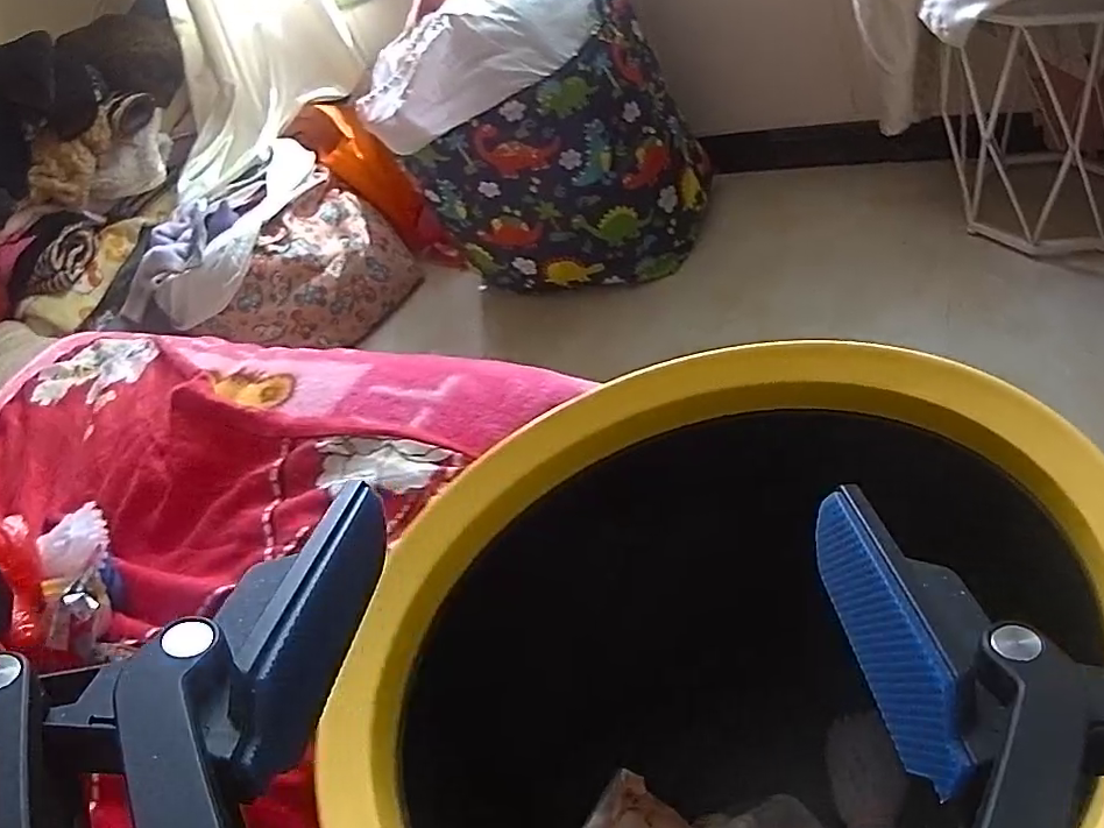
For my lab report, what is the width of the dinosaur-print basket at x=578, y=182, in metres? 0.496 m
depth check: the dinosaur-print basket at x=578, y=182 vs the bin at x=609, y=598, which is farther the dinosaur-print basket
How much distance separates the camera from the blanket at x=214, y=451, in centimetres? 36.9 cm
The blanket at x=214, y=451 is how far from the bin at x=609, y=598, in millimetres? 246 mm
